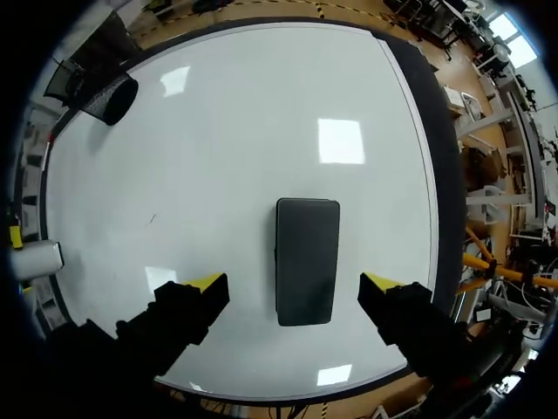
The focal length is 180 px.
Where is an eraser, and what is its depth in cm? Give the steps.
Pixel: (307, 257)
Opposite edges: (275, 261), (336, 263)
Size in the image = √((336 - 275)² + (263 - 261)²) = 61 px
True size ≈ 4.7 cm
Depth = focal length × true size / size in the image = 180 × 4.7 / 61 = 13.9 cm
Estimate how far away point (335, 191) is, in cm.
17.5
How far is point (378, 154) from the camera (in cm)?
17.7
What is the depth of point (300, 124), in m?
0.17
